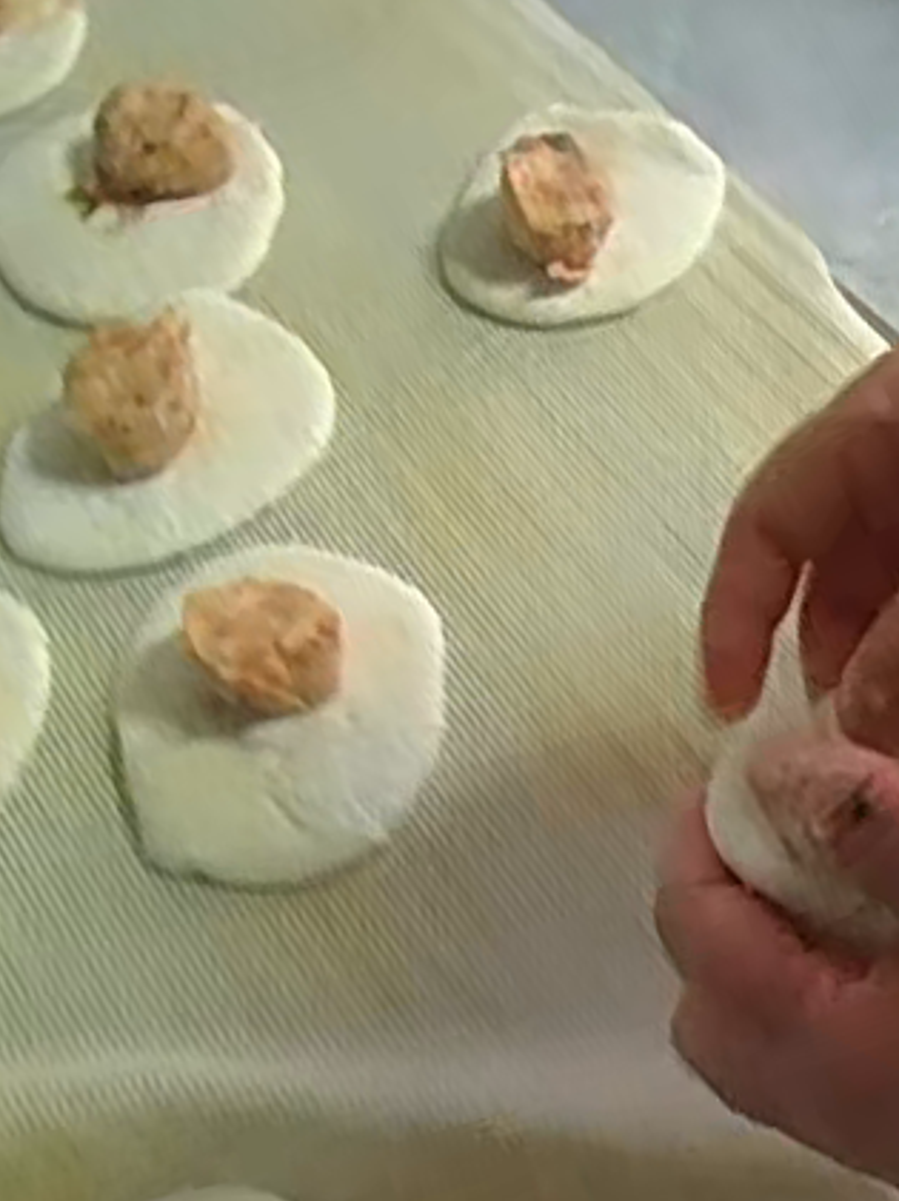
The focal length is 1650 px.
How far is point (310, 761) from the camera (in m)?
0.416
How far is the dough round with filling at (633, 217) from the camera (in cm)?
51.4
